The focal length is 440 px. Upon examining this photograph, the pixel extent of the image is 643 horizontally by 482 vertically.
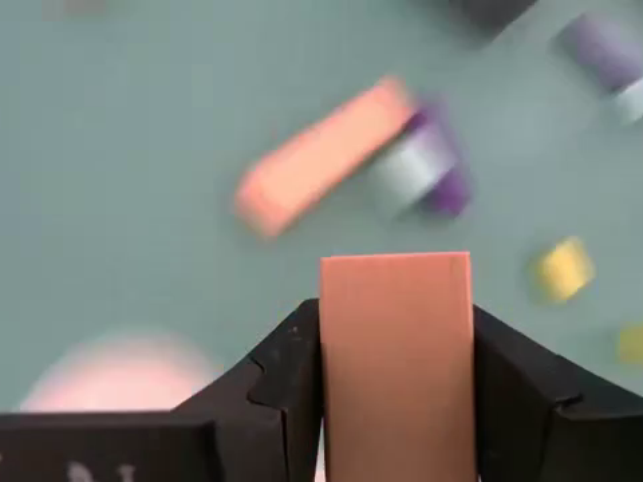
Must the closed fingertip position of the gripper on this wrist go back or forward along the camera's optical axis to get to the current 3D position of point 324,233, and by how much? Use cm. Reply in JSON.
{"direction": "forward", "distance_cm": 12.8}

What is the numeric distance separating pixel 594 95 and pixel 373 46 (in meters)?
0.210

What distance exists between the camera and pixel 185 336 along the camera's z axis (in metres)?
0.199

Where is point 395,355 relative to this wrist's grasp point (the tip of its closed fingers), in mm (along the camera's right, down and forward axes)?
(-2, 1, -30)

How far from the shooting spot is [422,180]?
0.257m

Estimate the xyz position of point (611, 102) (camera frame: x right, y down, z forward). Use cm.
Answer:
(25.1, -12.0, 36.0)

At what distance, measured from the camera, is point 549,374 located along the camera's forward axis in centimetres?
6.3

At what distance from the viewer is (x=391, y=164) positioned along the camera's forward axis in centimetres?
26.2

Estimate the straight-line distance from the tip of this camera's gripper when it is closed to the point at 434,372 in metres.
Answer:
0.031

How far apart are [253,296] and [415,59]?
0.640ft

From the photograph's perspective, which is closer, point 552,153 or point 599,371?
point 599,371

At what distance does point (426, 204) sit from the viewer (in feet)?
0.874

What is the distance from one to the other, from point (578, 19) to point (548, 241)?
0.730ft

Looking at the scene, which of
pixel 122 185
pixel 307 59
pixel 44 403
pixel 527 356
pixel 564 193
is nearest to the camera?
pixel 527 356

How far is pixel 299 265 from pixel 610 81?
13.27 inches

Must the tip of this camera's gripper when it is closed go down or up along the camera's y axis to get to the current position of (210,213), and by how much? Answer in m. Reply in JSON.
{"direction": "up", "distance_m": 0.034}

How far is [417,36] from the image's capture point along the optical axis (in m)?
0.297

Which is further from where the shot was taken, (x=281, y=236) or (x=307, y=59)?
(x=307, y=59)

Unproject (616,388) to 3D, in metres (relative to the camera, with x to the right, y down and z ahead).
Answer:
(0.042, 0.021, 0.059)

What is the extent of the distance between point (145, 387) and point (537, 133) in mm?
307

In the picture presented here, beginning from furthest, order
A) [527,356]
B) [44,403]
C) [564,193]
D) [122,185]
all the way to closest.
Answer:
1. [564,193]
2. [122,185]
3. [44,403]
4. [527,356]

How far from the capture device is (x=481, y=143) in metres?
0.295

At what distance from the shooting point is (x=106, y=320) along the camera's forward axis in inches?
7.48

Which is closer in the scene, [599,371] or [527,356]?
[527,356]

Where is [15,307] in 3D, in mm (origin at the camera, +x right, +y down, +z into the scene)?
(-123, 27, 180)

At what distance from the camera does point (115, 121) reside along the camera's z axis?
0.699ft

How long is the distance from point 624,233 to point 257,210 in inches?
11.40
